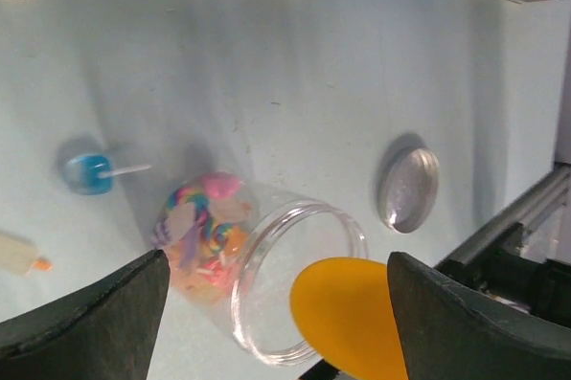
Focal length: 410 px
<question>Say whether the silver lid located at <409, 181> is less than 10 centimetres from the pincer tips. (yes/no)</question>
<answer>No</answer>
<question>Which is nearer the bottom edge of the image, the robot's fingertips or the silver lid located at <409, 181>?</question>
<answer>The robot's fingertips</answer>
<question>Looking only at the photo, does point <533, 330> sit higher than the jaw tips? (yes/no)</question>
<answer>No</answer>
